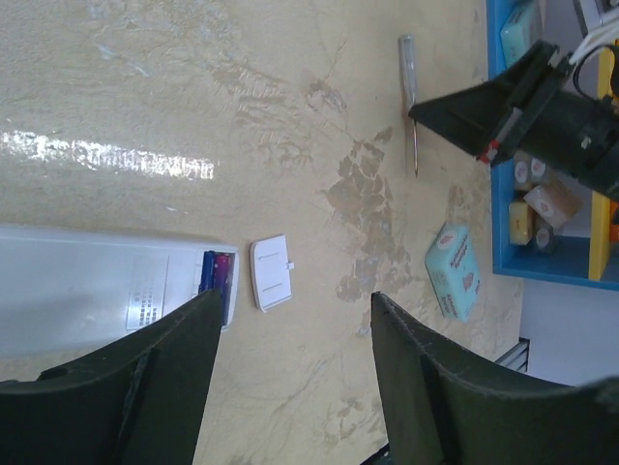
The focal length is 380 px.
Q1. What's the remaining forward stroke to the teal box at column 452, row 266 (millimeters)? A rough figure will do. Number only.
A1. 181

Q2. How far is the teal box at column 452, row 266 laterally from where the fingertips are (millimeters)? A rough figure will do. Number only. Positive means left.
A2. -167

